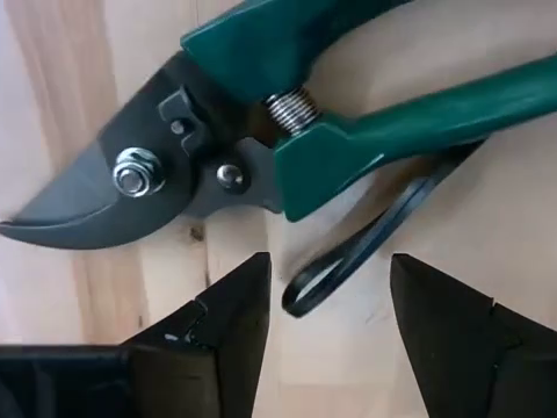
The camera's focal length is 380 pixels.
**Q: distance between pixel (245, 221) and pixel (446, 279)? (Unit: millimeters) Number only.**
55

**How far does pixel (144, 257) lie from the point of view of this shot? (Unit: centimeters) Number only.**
12

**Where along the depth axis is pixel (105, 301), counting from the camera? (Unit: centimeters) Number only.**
12

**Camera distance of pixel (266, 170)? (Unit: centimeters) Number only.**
9

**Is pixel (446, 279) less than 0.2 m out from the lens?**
Yes.

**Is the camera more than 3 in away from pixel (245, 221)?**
Yes.

